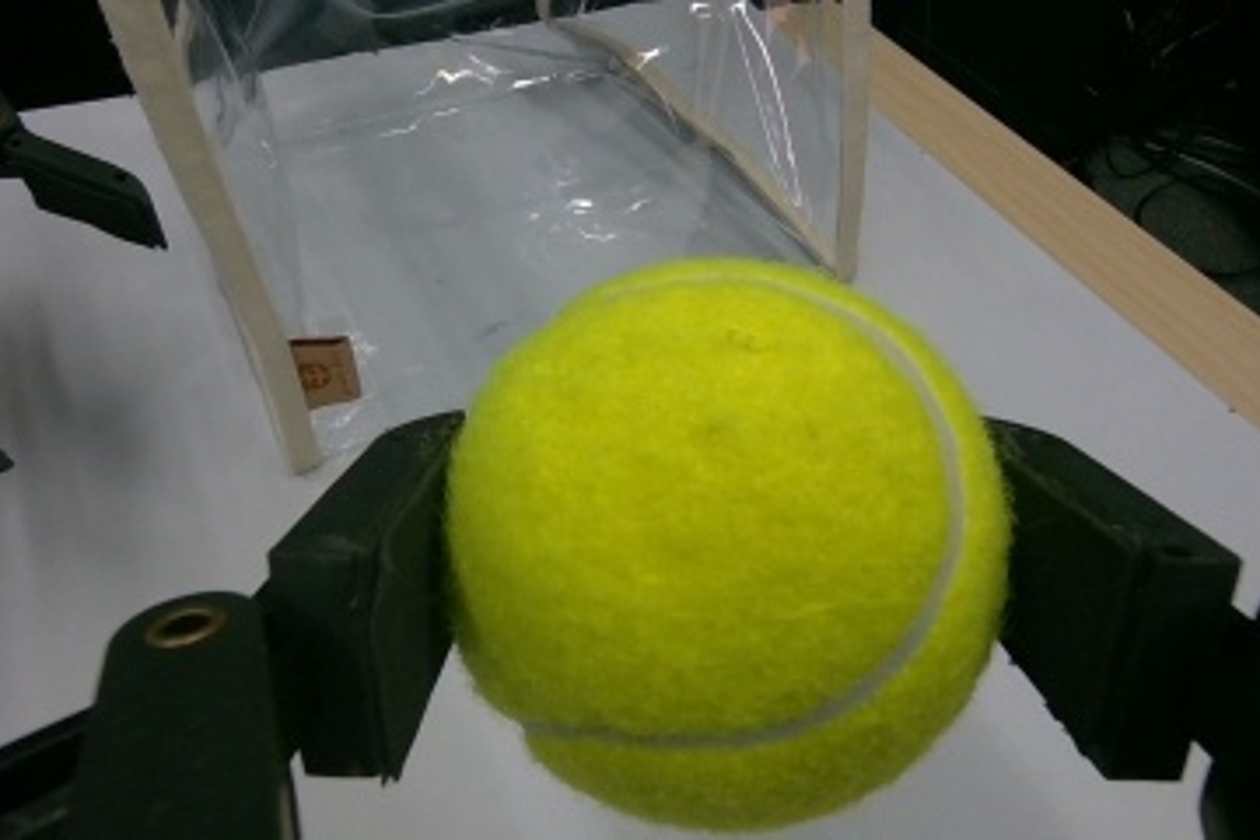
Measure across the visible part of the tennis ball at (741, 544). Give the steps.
Physical size ≈ 5.8 cm
Endpoints: (449, 544), (1006, 544)
Size in the image = 1006 − 449 = 557 px
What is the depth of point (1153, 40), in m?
1.53
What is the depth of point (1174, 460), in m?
0.30
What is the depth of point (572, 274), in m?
0.34
